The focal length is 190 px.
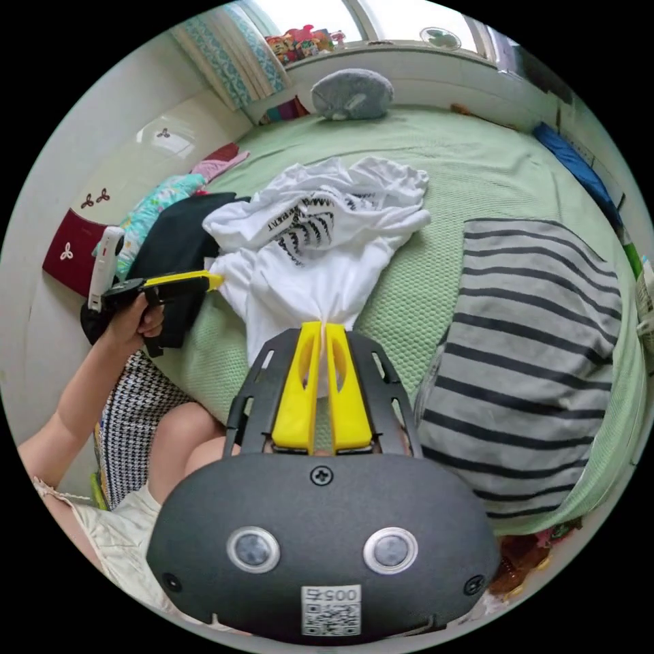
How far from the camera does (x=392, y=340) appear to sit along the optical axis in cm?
22.8

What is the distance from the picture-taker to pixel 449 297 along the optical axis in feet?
0.71

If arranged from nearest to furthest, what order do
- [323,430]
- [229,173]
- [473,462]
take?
[473,462] < [323,430] < [229,173]

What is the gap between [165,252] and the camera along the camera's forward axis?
1.103ft

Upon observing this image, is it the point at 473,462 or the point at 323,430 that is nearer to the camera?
the point at 473,462

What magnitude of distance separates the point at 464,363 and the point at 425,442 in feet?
0.29

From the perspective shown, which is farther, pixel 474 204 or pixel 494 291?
pixel 474 204

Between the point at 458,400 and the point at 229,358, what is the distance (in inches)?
13.47

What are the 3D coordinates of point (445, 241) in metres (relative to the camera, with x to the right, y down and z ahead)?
(0.179, -0.135, 0.242)

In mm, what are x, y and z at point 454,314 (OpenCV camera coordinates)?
(142, -17, 188)

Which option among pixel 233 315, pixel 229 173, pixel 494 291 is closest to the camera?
pixel 494 291

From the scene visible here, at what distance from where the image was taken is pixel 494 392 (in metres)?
0.13

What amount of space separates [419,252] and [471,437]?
0.25 metres

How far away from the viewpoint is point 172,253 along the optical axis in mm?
336

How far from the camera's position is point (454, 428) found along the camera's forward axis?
146 mm

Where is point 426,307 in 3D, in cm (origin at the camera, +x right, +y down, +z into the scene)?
(12.5, -2.8, 22.3)

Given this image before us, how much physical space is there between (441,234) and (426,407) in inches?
10.05

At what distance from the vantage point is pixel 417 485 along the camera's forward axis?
4.1cm

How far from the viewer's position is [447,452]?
0.14 m

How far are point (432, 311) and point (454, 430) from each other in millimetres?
141

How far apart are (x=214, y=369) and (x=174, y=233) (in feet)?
1.19

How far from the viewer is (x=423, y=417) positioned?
167 mm

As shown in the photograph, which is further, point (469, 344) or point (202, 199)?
point (202, 199)
